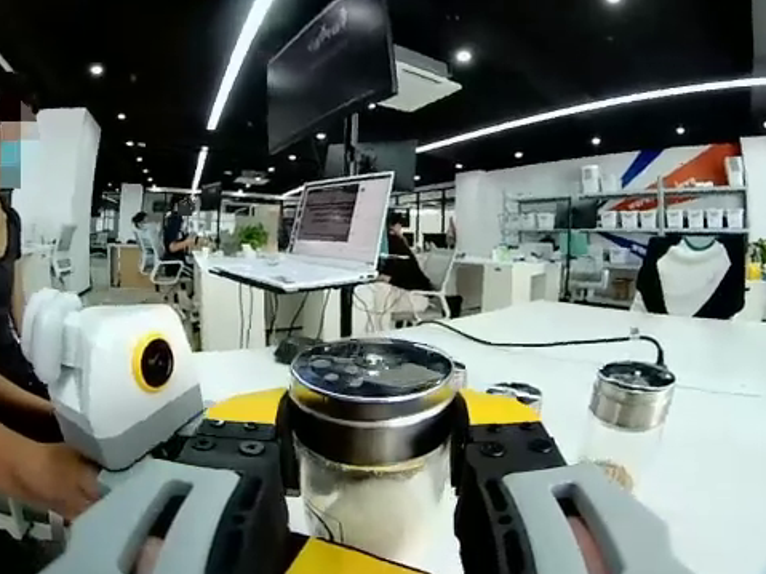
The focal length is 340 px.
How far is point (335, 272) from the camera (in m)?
0.737
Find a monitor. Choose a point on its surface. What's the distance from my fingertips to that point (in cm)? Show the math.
Where the fingertips would meet: pixel (400, 378), depth ≈ 12.8 cm
Monitor: pixel (341, 213), depth ≈ 86.7 cm
Ahead = object depth - fingertip depth = 86.7 - 12.8 = 73.9 cm
Right of the fingertips ≈ -9.1 cm
Down from the fingertips ≈ -12.6 cm
Distance = √(ahead² + right² + down²) = √(73.9² + (-9.1)² + (-12.6)²) = 75.5 cm
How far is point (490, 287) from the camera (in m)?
3.426
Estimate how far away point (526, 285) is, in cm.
337.6
